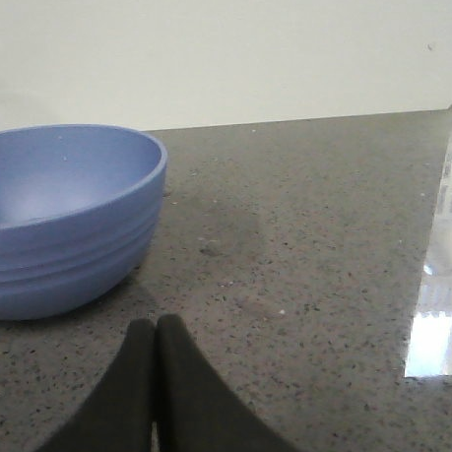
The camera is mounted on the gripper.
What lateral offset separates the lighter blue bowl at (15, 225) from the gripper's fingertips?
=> 5.4 cm left.
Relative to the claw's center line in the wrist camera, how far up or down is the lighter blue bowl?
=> 0.6 cm up.
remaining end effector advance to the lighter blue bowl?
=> 7.3 cm.
